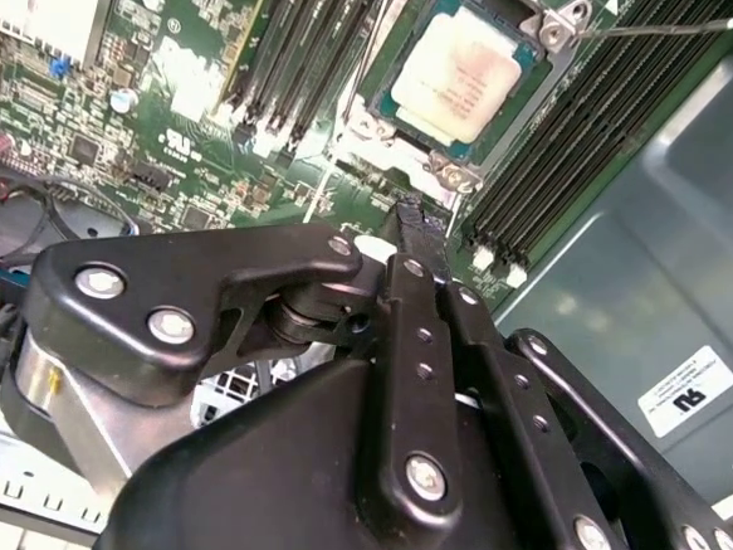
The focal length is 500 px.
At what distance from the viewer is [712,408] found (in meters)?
0.146

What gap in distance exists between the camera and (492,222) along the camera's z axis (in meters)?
0.242

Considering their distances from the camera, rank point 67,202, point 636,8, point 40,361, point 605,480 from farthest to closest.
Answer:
point 67,202 → point 636,8 → point 605,480 → point 40,361

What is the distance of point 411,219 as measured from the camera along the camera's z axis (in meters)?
0.156

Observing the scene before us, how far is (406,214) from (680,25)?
142 millimetres

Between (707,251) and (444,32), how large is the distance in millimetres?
126

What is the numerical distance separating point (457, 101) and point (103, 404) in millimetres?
183

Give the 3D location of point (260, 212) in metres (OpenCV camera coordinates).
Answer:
(-0.052, -0.031, 0.248)

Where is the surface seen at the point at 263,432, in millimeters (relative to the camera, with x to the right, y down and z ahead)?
(-13, 21, 65)

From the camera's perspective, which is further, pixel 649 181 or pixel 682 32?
pixel 649 181

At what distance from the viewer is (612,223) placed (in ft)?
0.729

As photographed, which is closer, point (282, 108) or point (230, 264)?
point (230, 264)

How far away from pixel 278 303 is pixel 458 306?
0.043 m

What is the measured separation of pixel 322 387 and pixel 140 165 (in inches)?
7.83

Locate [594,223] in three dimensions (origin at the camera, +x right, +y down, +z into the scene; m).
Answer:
(0.108, -0.024, 0.235)

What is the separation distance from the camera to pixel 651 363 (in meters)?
0.172

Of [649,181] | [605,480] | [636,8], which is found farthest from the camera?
[649,181]

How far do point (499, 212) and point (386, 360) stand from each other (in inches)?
6.86

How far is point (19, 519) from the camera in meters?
0.255

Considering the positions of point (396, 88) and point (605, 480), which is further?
point (396, 88)

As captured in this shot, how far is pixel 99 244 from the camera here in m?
0.076

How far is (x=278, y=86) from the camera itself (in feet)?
0.690

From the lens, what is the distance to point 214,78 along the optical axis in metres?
0.214
